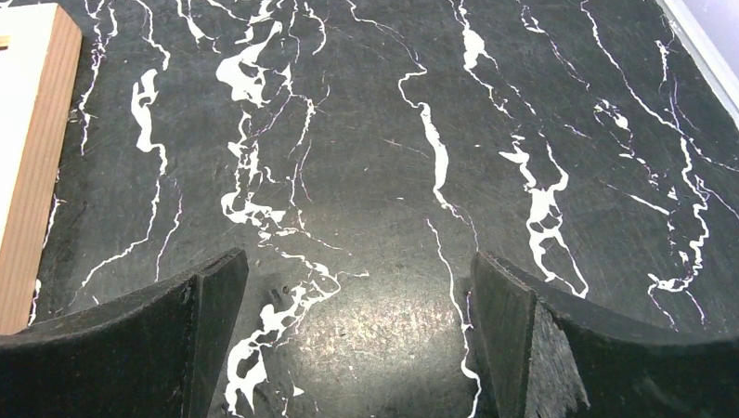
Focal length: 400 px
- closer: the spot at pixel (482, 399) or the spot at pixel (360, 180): The spot at pixel (482, 399)
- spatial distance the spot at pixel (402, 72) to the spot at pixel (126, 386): 18.4 cm
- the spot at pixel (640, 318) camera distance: 16.0 cm
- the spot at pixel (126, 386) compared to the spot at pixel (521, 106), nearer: The spot at pixel (126, 386)
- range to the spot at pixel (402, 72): 21.4 cm
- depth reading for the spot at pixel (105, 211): 19.0 cm
